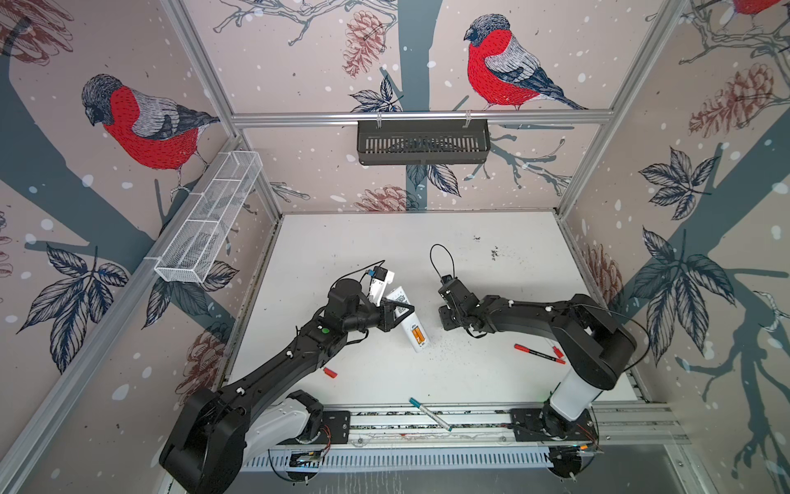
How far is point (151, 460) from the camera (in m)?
0.669
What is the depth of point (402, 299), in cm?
75.4
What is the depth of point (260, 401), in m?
0.464
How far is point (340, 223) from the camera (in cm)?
123.1
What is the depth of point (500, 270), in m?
1.070
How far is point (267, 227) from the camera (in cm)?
126.3
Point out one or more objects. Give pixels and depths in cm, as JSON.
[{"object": "teal capped pen", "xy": [417, 404], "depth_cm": 77.8}]
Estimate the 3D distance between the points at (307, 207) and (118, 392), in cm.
83.6
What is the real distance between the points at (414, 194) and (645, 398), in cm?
97.1
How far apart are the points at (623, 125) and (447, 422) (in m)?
1.032
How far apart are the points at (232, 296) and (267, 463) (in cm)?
51.2
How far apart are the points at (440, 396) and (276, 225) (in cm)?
93.8
